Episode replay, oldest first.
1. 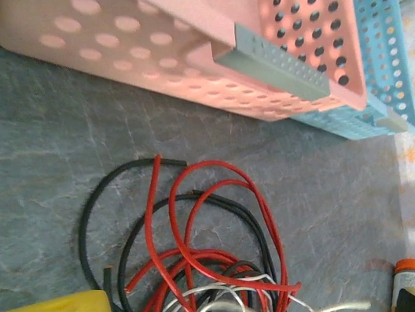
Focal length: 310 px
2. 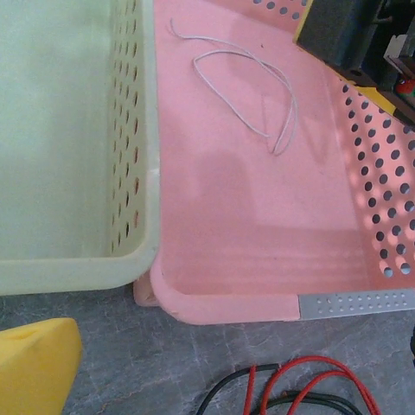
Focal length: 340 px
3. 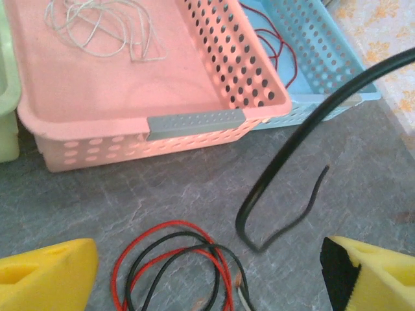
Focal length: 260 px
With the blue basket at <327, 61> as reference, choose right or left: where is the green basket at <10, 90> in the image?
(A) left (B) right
A
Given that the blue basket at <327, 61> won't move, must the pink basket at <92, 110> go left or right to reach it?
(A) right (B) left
A
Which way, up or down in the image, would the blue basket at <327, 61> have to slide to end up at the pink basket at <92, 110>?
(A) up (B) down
B
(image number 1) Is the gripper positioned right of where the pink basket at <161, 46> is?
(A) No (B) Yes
B
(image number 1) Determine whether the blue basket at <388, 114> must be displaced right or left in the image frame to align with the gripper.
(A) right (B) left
B
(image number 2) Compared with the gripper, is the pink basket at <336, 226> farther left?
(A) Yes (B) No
B
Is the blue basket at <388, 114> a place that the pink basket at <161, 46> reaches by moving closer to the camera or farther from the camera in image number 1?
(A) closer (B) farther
B
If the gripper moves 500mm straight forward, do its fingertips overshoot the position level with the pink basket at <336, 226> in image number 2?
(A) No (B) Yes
B
